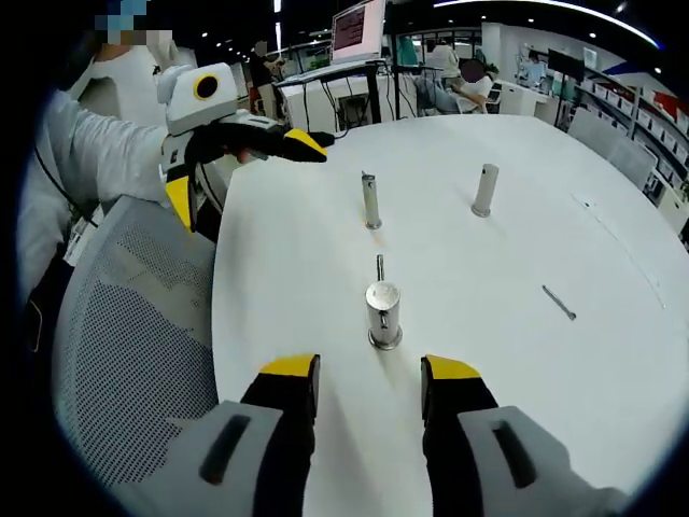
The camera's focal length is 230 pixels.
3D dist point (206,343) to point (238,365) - 3.0 inches
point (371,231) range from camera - 9.9 inches
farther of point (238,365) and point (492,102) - point (492,102)
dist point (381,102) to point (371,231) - 75.4 inches
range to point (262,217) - 11.9 inches
